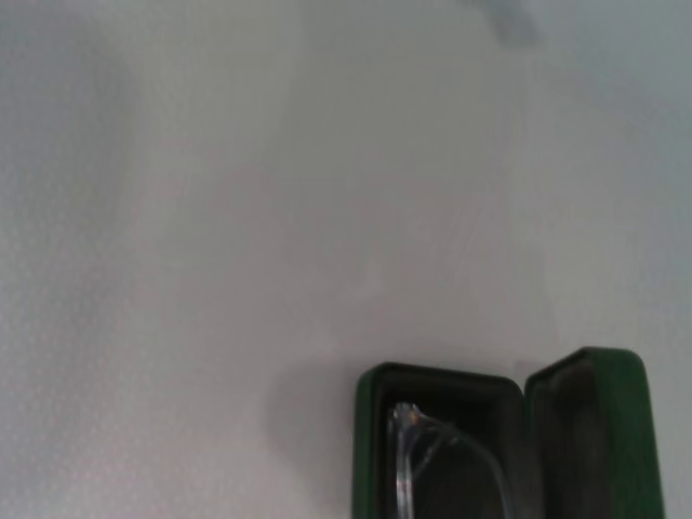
A string stretched from point (502,479) to the open case at (373,395) would measure 5 centimeters.
Between the raised lid at (600,434) and the open case at (373,395), the lens is nearest to the raised lid.
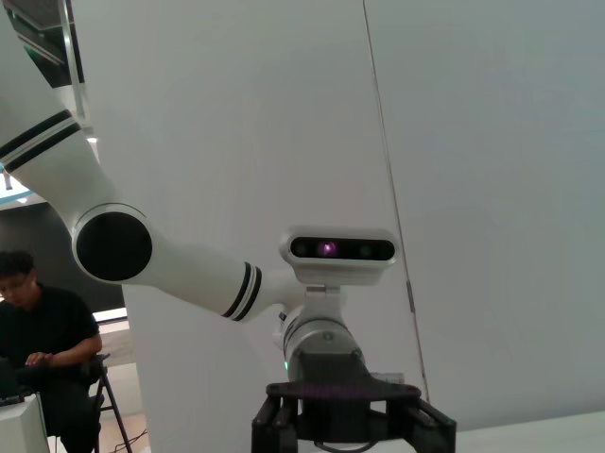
A string stretched from point (170,437) to point (387,105) would measure 54 centimeters.
